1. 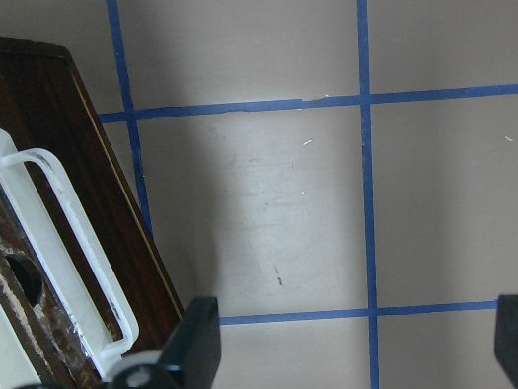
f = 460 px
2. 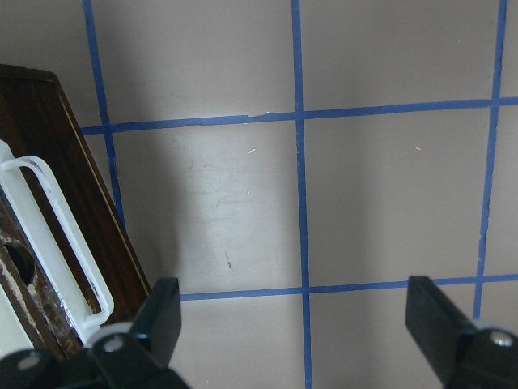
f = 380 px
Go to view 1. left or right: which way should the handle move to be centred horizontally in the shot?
Right.
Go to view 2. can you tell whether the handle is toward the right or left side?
Left.
